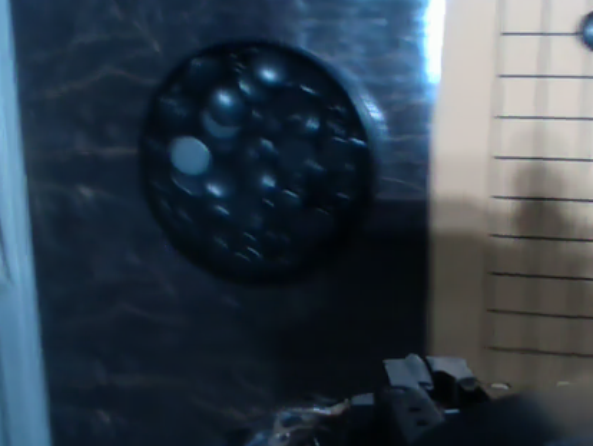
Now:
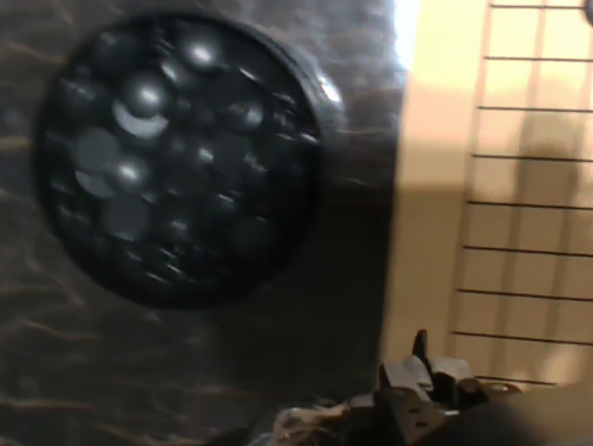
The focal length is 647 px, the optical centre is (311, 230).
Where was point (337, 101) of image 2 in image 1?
[378, 113]
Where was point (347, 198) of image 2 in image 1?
[387, 194]
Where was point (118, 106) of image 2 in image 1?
[205, 117]
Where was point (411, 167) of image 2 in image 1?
[442, 165]
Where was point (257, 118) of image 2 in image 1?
[314, 126]
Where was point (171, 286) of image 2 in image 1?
[253, 265]
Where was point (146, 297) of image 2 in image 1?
[228, 273]
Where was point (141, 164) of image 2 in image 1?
[223, 165]
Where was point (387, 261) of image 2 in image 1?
[421, 246]
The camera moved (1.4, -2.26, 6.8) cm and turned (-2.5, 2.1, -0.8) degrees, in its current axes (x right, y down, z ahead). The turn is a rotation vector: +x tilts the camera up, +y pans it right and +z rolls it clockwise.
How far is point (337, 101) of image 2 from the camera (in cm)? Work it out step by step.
Same point in image 1: (378, 113)
Lens distortion: small
Corrected for the turn = (378, 113) rotated by (2.5, -2.1, 0.8) degrees = (356, 85)
Shift in x = 356 - 337 = 19 px
Pixels from centre = 356 - 311 = 45 px
Depth = (focal length * move right - pixels from centre * move ahead) / shift = (647 * 1.4 - 45 * 6.8) / 19 = (905.8 - 306) / 19 = 599.8 / 19 = 31.6 cm
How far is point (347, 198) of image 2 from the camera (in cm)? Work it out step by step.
Same point in image 1: (387, 194)
Lens distortion: small
Corrected for the turn = (387, 194) rotated by (2.5, -2.1, 0.8) degrees = (364, 167)
Shift in y = 167 - 198 = -31 px
Pixels from centre = 167 - 230 = -63 px
Depth = (focal length * move down - pixels from centre * move ahead) / shift = (647 * (-2.26) - (-63) * 6.8) / (-31) = (-1462.22 - (-428.4)) / (-31) = -1033.82 / (-31) = 33.3 cm
